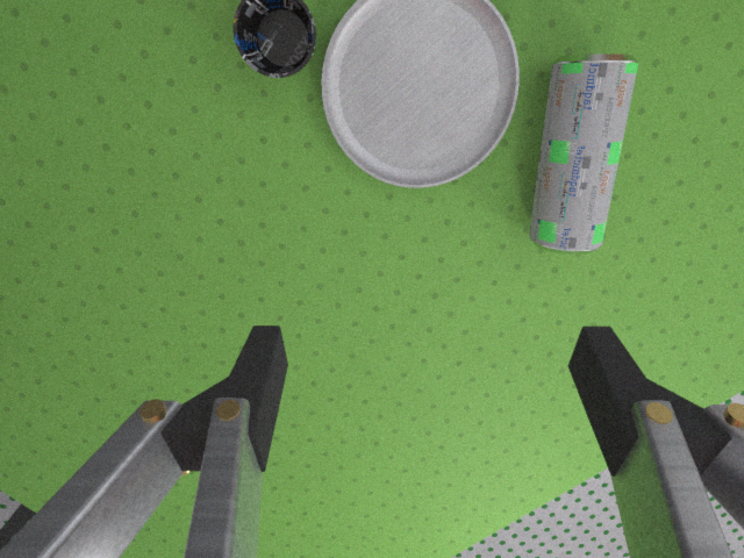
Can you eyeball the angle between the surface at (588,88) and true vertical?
63°.
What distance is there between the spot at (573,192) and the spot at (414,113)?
5.0 inches.
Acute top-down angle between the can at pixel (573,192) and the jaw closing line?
89°.
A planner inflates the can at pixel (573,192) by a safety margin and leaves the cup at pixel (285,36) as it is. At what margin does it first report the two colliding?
6.3 inches.
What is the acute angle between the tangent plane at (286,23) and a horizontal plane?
0°.
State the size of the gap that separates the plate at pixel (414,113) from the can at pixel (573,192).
0.8 inches.
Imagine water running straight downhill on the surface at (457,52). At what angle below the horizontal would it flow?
0°.
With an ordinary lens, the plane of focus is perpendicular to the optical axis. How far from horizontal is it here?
23°.
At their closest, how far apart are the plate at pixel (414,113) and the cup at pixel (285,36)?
0.4 inches.
